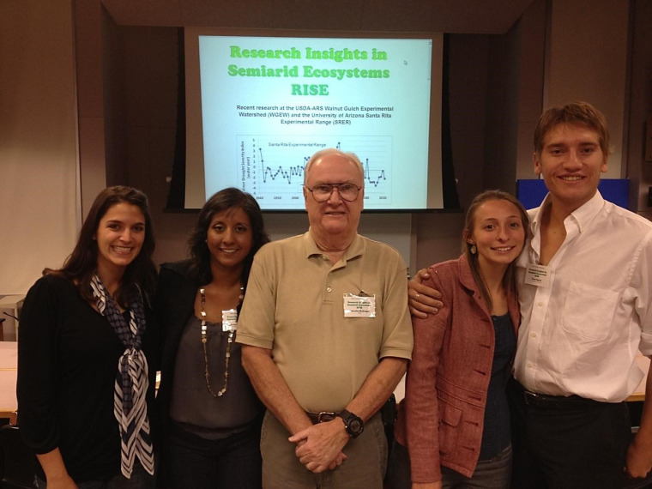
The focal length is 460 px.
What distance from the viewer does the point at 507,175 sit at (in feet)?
14.1

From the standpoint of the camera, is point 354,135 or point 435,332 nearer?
point 435,332

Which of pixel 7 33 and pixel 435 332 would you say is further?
pixel 7 33

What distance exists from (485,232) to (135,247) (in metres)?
1.19

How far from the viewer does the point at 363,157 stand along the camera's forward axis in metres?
4.23

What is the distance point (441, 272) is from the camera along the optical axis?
1.58m

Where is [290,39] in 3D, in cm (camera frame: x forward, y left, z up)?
(407, 31, 181)

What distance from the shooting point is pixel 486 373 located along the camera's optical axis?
1486mm

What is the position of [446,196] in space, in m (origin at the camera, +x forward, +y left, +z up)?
(4.34, -1.13, 0.45)

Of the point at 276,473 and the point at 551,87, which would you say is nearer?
the point at 276,473

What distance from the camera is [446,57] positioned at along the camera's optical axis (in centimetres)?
416

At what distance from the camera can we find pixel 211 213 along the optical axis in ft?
5.61

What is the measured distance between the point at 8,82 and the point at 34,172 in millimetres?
785

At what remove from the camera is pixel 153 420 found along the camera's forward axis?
167cm

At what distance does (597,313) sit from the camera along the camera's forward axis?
147cm

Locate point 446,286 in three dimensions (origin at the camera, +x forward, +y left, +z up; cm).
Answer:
(154, -40, -14)

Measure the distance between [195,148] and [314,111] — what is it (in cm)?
112

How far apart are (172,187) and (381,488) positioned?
3.36 metres

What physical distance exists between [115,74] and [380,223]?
9.26ft

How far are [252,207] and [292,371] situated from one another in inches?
25.4

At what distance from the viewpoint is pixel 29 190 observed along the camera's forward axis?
4.05 metres
